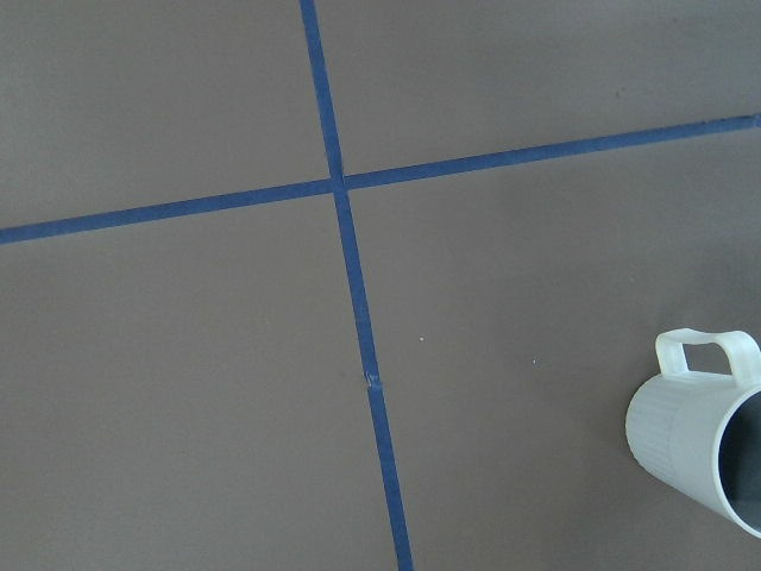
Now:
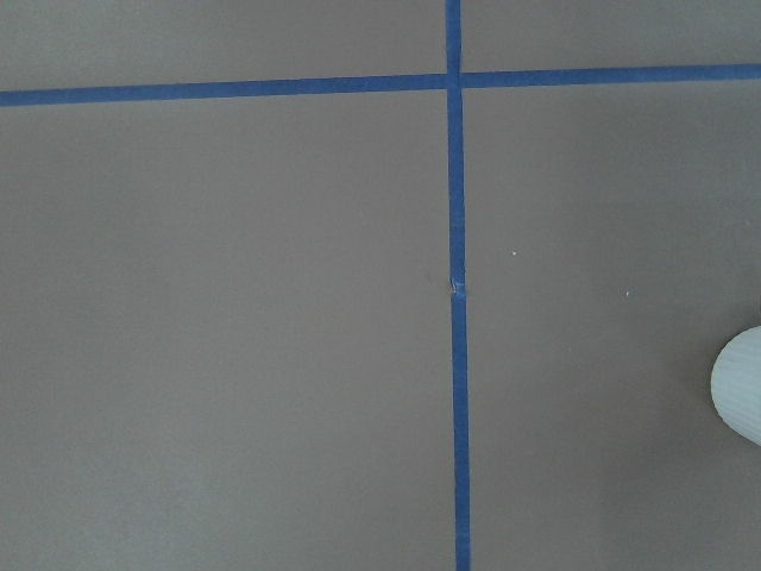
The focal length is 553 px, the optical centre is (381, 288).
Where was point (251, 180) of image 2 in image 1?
[149, 305]
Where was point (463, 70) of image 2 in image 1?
[345, 173]
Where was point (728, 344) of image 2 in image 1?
[635, 395]
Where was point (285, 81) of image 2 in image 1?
[173, 204]
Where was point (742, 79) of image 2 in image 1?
[601, 149]
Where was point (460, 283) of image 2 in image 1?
[375, 376]
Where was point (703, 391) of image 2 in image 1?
[621, 444]
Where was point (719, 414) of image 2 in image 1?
[640, 464]
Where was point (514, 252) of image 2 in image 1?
[421, 338]
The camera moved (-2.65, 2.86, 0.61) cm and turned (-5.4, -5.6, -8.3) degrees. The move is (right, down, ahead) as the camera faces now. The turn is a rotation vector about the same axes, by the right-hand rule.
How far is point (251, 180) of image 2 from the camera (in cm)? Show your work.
Same point in image 1: (149, 305)
Lens distortion: small
Without the rotation = (149, 305) rotated by (5.4, 5.6, 8.3) degrees = (213, 224)
Disparity in y = 224 - 180 = 44 px
Pixels from centre = 224 - 288 = -64 px
Depth = (focal length · move down - pixels from centre · move ahead) / disparity = (553 · 2.86 - (-64) · 0.61) / 44 = (1581.58 - (-39.04)) / 44 = 1620.62 / 44 = 36.8 cm
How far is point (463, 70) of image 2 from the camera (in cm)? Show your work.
Same point in image 1: (345, 173)
Lens distortion: small
Without the rotation = (345, 173) rotated by (5.4, 5.6, 8.3) degrees = (420, 117)
Disparity in y = 117 - 70 = 47 px
Pixels from centre = 117 - 288 = -171 px
Depth = (focal length · move down - pixels from centre · move ahead) / disparity = (553 · 2.86 - (-171) · 0.61) / 47 = (1581.58 - (-104.31)) / 47 = 1685.89 / 47 = 35.9 cm
